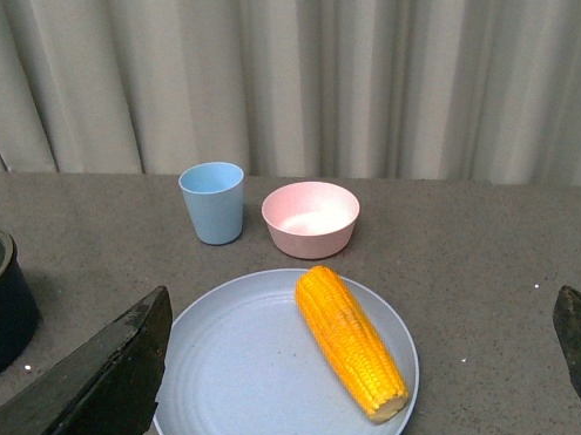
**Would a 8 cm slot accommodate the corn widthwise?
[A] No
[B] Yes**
B

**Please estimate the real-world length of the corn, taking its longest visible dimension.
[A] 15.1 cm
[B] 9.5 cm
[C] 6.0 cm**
A

